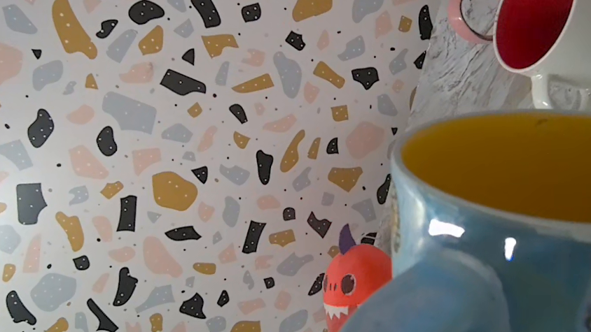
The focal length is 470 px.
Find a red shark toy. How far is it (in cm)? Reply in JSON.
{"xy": [360, 268], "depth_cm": 57.3}
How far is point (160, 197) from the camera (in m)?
0.69
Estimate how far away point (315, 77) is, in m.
0.70
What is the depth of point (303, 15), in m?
0.67
